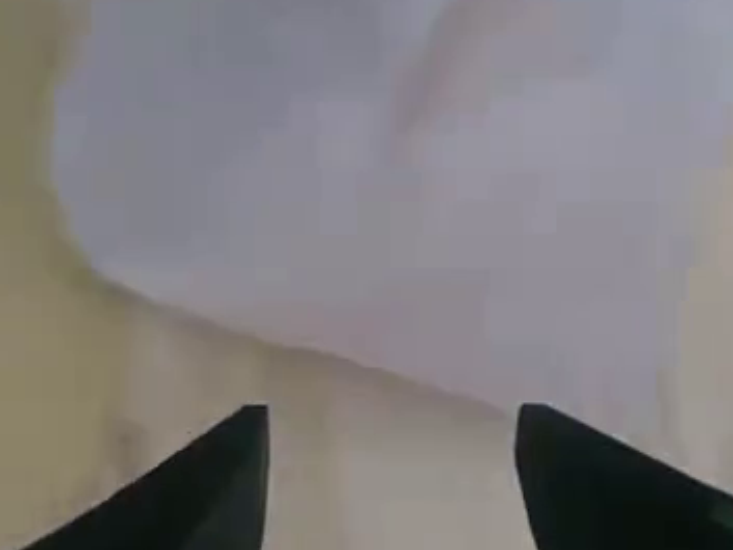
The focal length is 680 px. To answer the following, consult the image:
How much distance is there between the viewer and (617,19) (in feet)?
0.84

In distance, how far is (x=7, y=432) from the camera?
206mm

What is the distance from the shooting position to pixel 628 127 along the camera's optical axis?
254 millimetres

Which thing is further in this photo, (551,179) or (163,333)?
(551,179)

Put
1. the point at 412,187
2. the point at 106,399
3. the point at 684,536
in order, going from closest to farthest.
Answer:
the point at 684,536 < the point at 106,399 < the point at 412,187

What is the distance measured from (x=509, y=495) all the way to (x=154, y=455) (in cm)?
12.4

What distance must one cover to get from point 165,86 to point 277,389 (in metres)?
0.11

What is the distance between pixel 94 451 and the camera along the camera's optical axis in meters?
0.21

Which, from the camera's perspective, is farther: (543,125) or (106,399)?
(543,125)

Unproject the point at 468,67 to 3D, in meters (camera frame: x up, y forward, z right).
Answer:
(0.073, 0.244, 0.035)

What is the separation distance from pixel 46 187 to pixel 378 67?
11.9 centimetres

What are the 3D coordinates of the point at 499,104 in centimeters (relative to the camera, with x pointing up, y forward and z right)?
(6.0, 24.5, 4.7)

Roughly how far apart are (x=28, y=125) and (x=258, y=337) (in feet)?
0.33

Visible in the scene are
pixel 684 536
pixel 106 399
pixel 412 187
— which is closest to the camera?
pixel 684 536

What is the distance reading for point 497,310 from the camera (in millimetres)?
240

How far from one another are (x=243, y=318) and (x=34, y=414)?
74 mm

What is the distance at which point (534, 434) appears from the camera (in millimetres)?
98

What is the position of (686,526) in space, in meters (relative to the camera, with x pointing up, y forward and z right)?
(-0.025, 0.066, 0.031)

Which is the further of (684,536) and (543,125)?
(543,125)

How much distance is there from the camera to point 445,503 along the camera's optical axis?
0.23m

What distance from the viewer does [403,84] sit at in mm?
239

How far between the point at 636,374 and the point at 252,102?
0.17 meters

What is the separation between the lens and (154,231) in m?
0.22
